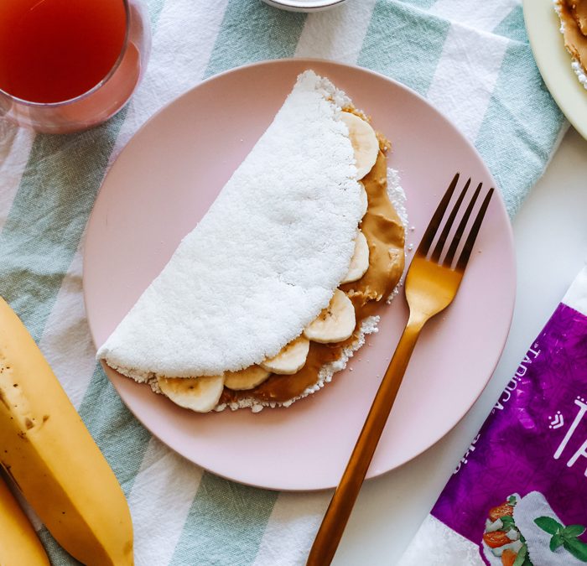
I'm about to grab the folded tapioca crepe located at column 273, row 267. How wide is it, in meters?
Somewhere near 0.095 m.
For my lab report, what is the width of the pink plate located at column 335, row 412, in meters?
About 0.204 m.
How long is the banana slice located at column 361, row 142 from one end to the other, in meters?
Maybe 0.028 m.
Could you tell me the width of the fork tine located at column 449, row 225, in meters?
Around 0.003 m across.
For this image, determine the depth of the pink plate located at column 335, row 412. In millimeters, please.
537 mm from the camera.
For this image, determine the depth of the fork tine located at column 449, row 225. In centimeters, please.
53.4 cm from the camera.
